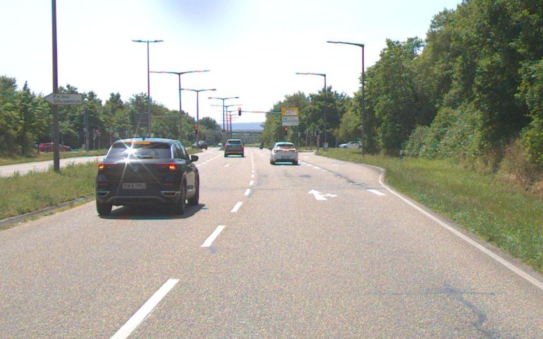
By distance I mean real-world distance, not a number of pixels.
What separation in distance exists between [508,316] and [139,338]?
3138mm

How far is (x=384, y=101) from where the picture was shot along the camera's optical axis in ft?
243

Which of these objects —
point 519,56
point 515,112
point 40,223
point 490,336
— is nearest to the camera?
point 490,336

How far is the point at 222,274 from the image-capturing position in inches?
389

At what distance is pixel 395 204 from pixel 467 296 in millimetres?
11778

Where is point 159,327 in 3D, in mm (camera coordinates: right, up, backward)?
(-905, -1230, -6993)

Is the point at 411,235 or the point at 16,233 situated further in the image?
the point at 16,233

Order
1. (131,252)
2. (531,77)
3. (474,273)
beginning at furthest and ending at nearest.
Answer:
(531,77) → (131,252) → (474,273)

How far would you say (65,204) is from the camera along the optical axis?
1963 cm

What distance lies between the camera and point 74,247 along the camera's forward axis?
12.4 meters

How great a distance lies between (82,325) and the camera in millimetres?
7171

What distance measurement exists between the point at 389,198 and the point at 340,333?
50.9 feet

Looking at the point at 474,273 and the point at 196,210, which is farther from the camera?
the point at 196,210

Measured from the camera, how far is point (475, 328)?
689 centimetres

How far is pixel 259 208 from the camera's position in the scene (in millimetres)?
18985

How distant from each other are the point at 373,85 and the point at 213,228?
65.6 meters

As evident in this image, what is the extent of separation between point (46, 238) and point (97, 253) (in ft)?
7.18

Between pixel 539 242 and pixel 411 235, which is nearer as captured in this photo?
pixel 539 242

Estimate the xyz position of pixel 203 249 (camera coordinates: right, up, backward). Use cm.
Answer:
(-94, -106, -1190)

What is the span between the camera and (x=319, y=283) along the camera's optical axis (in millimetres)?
9005

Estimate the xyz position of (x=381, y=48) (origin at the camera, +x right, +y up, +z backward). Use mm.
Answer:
(10447, 10938, -78686)

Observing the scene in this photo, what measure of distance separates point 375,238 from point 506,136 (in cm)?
2579

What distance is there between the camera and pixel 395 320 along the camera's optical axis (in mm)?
7149
